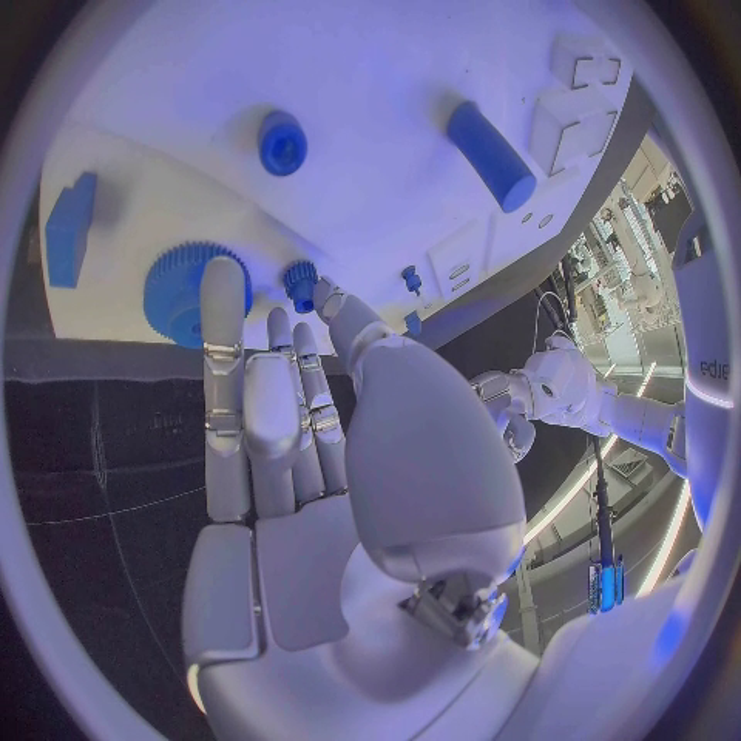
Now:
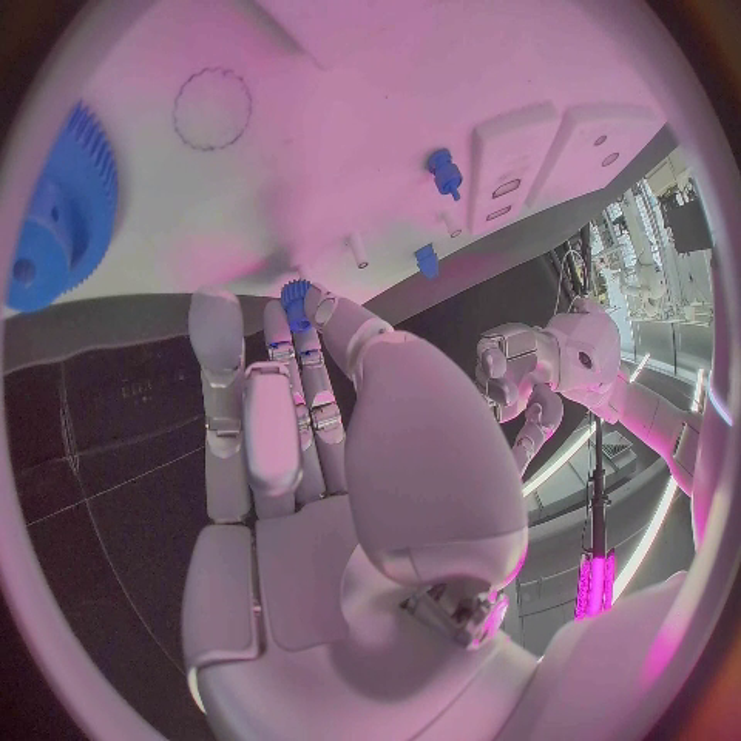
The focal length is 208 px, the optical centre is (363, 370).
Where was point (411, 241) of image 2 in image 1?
[399, 312]
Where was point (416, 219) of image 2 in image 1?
[400, 301]
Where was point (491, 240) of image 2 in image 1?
[466, 298]
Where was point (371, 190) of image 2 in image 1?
[369, 293]
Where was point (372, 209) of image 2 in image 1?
[371, 301]
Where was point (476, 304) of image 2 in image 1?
[470, 348]
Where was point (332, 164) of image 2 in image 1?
[348, 286]
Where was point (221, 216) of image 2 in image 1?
[290, 313]
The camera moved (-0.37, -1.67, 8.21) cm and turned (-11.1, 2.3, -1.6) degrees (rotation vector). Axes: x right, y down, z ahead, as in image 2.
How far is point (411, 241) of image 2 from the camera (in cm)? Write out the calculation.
Match in image 1: (399, 312)
Lens distortion: too large to triangulate
Depth by eye ≈ 17.3 cm
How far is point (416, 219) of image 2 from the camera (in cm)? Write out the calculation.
Match in image 1: (400, 301)
Lens distortion: too large to triangulate
Depth by eye ≈ 14.1 cm
